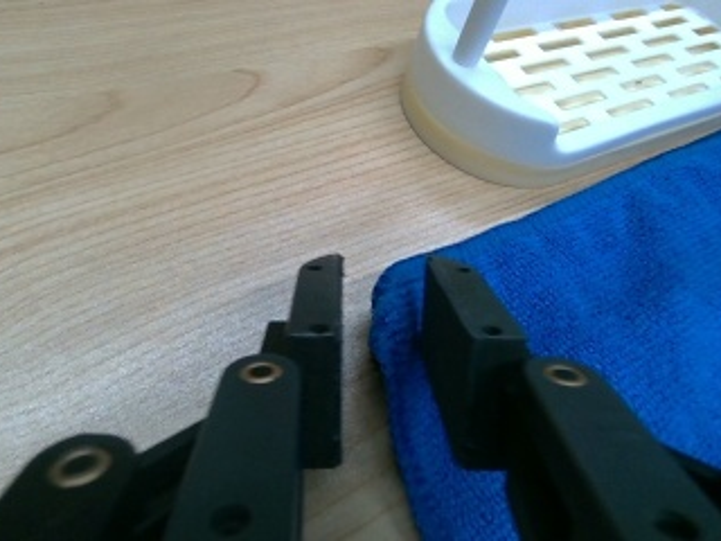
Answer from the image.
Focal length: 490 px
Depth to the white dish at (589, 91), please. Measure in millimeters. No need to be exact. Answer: 167 millimetres
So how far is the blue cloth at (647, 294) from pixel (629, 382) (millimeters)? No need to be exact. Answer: 29 millimetres
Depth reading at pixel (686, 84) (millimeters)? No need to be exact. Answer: 180 millimetres
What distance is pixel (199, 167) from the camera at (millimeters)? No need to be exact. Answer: 130 millimetres
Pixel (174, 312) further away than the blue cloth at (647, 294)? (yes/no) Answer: No
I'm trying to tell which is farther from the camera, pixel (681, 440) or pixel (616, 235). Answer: Pixel (616, 235)
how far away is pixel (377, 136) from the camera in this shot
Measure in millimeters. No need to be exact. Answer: 151 millimetres
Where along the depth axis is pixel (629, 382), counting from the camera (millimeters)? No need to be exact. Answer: 122 millimetres
